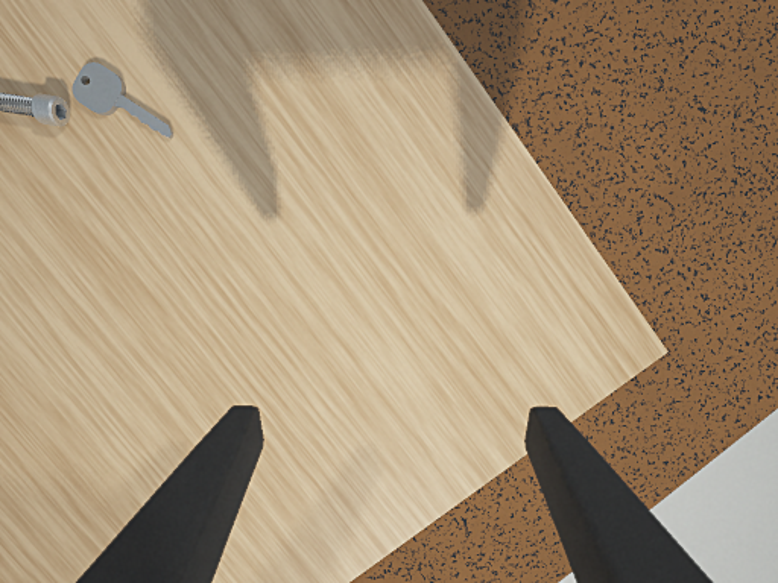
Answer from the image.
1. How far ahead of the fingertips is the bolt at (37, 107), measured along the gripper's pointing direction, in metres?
Still 0.09 metres.
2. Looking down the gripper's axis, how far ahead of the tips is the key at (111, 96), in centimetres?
Roughly 11 centimetres.
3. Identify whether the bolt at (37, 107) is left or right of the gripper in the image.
Easy: left.
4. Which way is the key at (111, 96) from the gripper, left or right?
I'm going with left.
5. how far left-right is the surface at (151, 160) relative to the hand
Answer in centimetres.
Around 11 centimetres left.
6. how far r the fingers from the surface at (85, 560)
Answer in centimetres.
About 19 centimetres from the surface at (85, 560).
